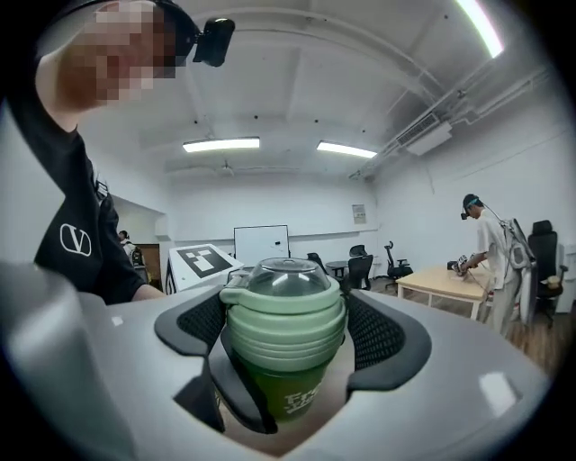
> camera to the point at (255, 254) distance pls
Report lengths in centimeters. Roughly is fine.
From the lens, the point at (255, 254) is about 295 centimeters away.
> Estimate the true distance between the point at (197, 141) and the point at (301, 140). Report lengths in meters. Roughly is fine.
The distance of the point at (197, 141) from the point at (301, 140) is about 1.98 meters.
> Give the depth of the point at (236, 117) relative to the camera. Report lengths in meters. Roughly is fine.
From where the picture was taken, the point at (236, 117) is about 1.92 meters away.
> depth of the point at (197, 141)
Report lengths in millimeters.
The distance between the lens and the point at (197, 141) is 1671 millimeters.
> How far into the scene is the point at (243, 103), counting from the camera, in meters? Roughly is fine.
The distance between the lens and the point at (243, 103) is 1.68 meters.
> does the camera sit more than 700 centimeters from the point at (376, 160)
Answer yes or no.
no
